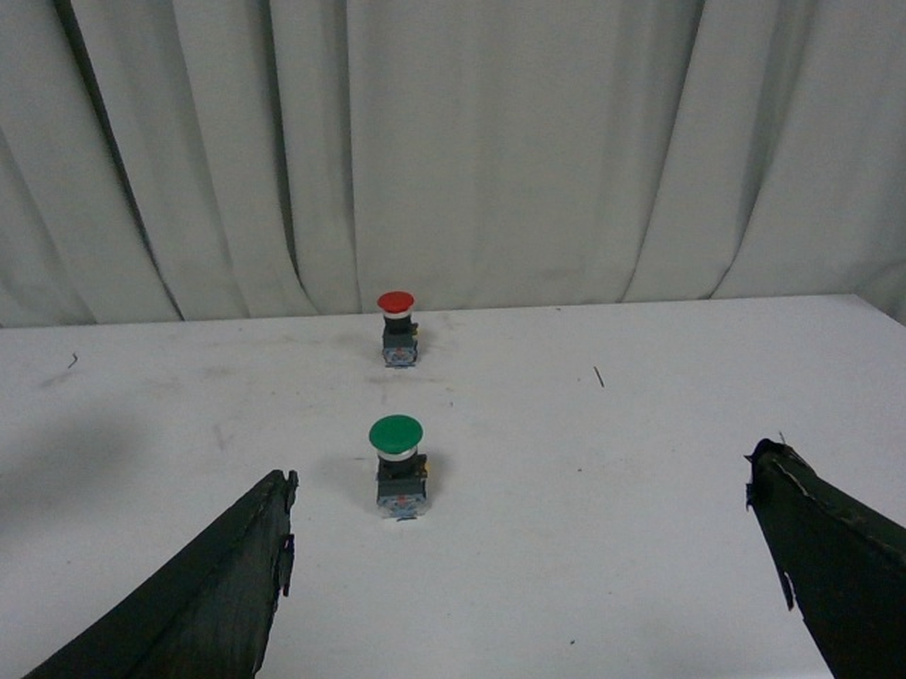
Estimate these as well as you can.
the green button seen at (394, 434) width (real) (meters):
0.037
